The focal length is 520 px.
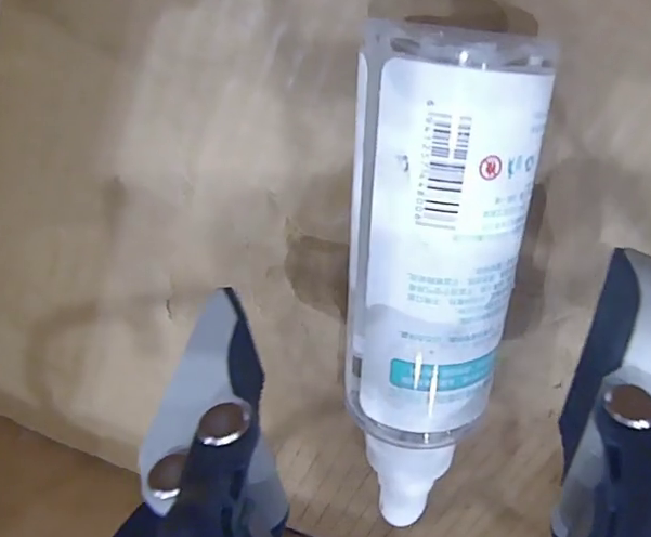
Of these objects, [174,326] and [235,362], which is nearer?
[235,362]

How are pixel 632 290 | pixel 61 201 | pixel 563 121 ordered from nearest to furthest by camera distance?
pixel 632 290 → pixel 563 121 → pixel 61 201

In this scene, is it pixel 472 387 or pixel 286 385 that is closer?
pixel 472 387

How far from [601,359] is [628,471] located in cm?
2.6

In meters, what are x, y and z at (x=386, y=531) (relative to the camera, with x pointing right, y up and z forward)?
(0.024, -0.102, 0.201)

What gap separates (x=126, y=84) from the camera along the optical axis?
147mm

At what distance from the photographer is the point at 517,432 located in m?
0.168

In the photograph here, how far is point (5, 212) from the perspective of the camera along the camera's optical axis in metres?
0.173

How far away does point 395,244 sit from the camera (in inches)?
4.38

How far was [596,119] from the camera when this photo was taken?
120 mm

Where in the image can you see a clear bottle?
(447,210)

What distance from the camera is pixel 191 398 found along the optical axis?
0.335 ft

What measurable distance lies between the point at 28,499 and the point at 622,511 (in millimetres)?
194

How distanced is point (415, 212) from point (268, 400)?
103mm

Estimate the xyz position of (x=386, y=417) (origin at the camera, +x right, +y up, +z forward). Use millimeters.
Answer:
(15, -38, 130)

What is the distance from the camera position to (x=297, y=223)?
6.01 inches

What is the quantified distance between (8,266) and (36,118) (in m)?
0.050

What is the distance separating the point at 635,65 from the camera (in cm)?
11.2
